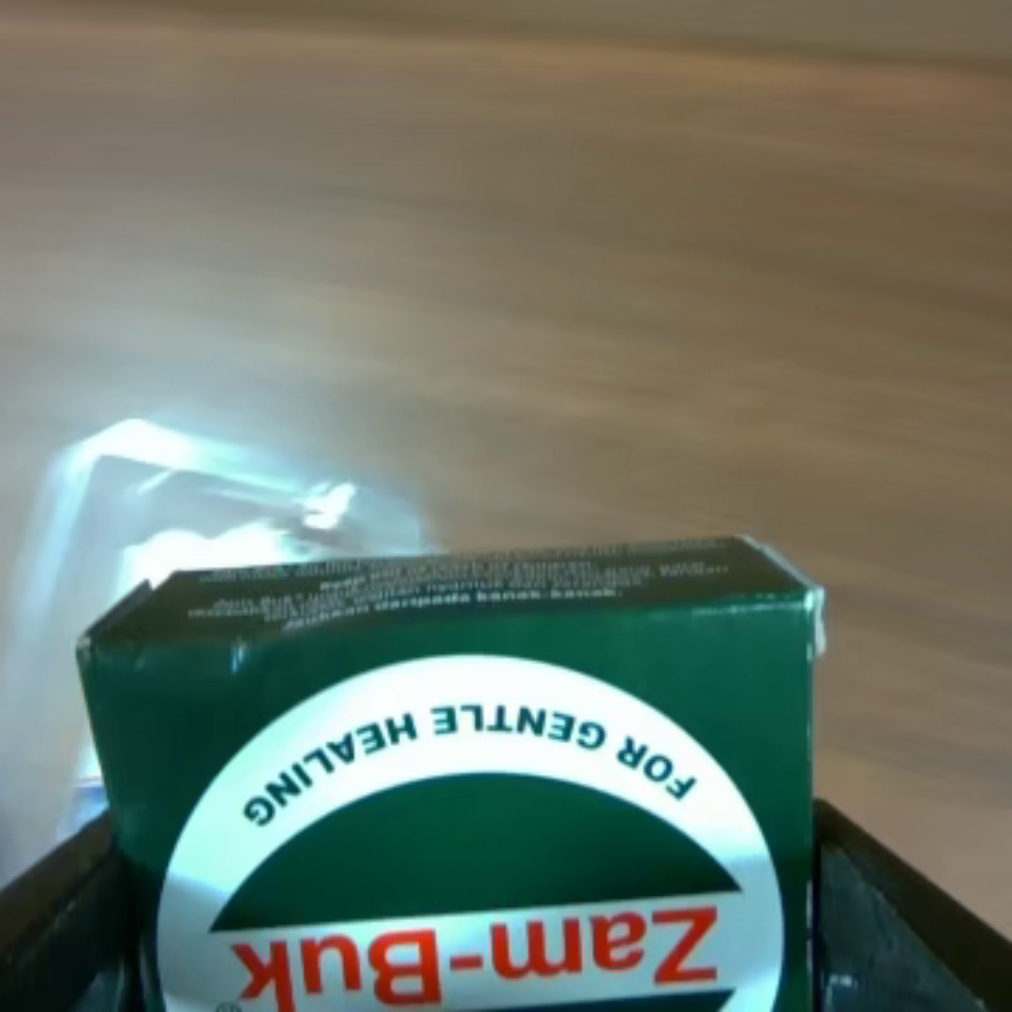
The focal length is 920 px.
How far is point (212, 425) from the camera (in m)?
0.41
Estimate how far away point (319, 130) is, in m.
0.43
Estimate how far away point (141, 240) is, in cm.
44.5
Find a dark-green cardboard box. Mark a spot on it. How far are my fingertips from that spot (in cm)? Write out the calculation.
Where the fingertips would meet: pixel (495, 837), depth ~ 9.5 cm
Dark-green cardboard box: pixel (459, 754), depth ~ 7.7 cm
Forward = object depth - fingertip depth = 7.7 - 9.5 = -1.8 cm
Right of the fingertips ~ -0.3 cm
Down from the fingertips ~ -1.4 cm
Total distance = sqrt(forward**2 + right**2 + down**2) = sqrt((-1.8)**2 + (-0.3)**2 + (-1.4)**2) = 2.3 cm
